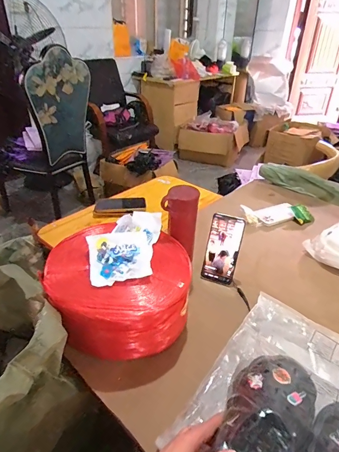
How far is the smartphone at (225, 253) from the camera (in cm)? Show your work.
Edges: (230, 215), (215, 282)
Physical size parallel to the image plane ≈ 15.8 cm
Size in pixels = √((230 - 215)² + (282 - 215)²) = 69 px
Focal length ≈ 310 px
Depth = focal length · physical size / size in pixels = 310 · 15.8 / 69 = 71.0 cm
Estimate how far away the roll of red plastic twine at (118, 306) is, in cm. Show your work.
Edges: (41, 284), (190, 284)
Physical size parallel to the image plane ≈ 29.5 cm
Size in pixels = 190 - 41 = 149 px
Depth = focal length · physical size / size in pixels = 310 · 29.5 / 149 = 61.4 cm
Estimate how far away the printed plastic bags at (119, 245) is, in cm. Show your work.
Edges: (124, 215), (123, 281)
Physical size parallel to the image plane ≈ 13.4 cm
Size in pixels = √((124 - 123)² + (281 - 215)²) = 66 px
Depth = focal length · physical size / size in pixels = 310 · 13.4 / 66 = 62.9 cm
